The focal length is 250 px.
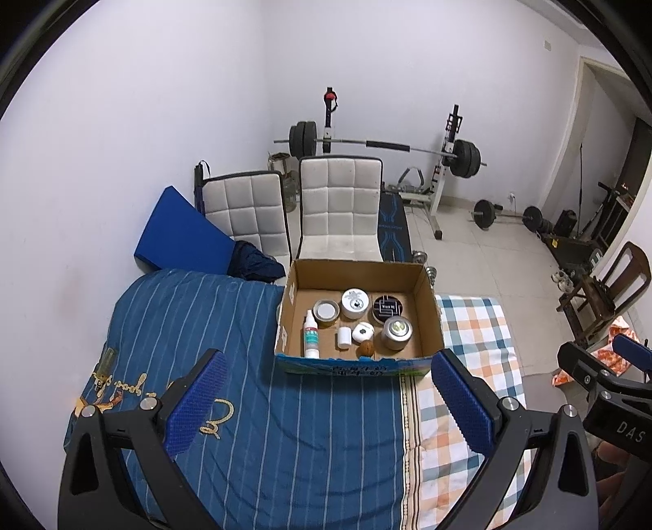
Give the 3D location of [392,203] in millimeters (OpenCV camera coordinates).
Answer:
(516, -589, 1892)

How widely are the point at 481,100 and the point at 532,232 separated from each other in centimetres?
158.5

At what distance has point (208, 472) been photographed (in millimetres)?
349

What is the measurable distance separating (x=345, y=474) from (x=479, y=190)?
2.63m

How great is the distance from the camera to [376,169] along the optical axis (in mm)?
1055

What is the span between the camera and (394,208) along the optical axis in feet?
6.09

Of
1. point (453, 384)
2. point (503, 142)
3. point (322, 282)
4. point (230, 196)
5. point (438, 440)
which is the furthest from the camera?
point (503, 142)

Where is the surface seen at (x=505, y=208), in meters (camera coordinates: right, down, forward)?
(1.983, -0.766, 2.190)

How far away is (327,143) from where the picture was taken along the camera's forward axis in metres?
1.69

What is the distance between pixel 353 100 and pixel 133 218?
179.8 cm

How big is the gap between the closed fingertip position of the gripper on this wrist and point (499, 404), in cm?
9.1

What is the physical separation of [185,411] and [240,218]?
1.09 metres

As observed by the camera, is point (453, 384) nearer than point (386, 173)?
Yes

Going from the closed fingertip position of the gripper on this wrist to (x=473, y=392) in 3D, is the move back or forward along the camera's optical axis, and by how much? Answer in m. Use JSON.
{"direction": "back", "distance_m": 0.061}

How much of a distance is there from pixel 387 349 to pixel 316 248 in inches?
30.12

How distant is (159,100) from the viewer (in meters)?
0.56

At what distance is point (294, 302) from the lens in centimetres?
62.8

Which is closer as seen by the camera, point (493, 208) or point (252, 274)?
point (252, 274)

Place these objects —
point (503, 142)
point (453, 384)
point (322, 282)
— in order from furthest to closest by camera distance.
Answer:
1. point (503, 142)
2. point (322, 282)
3. point (453, 384)

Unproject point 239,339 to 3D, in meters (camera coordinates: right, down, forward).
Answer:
(-0.211, 0.150, 0.562)

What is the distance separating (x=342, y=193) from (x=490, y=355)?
0.93 m

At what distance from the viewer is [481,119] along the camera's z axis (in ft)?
5.14

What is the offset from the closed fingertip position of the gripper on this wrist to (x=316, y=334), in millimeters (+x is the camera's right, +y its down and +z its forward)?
(-24, 93, 419)

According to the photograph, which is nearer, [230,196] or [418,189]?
[230,196]

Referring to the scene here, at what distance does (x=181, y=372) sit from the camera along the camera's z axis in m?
0.49

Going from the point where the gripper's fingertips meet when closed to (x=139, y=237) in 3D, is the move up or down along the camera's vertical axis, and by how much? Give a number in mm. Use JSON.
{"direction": "up", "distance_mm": 162}

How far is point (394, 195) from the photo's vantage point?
1.96 meters
